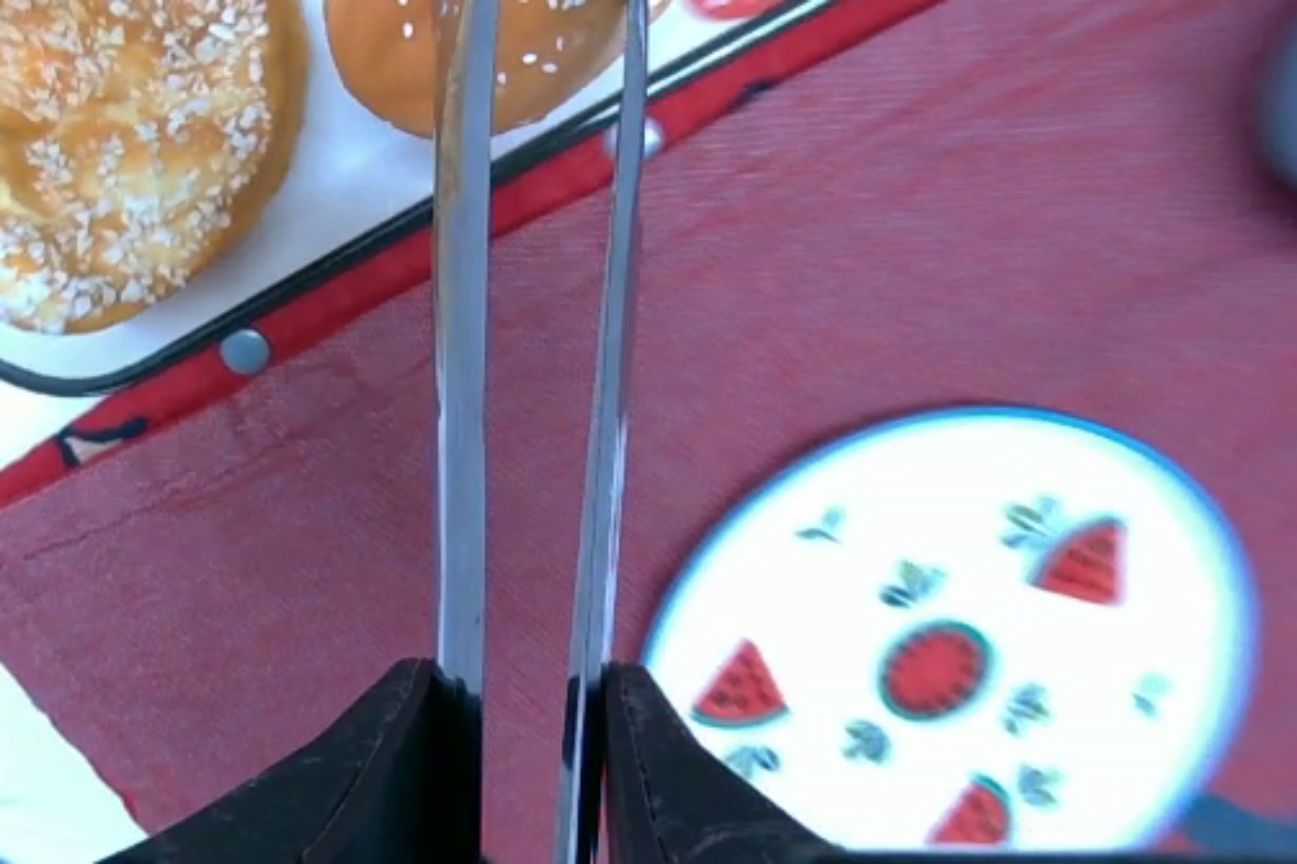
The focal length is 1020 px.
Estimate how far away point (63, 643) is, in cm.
32.7
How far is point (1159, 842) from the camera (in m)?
0.384
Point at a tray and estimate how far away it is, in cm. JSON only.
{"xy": [357, 194], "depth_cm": 27.8}
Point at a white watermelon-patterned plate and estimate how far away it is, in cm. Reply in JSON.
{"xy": [970, 633], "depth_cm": 34.1}
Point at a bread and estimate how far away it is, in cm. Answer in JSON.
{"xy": [47, 125], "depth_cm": 23.1}
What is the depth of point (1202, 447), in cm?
31.7
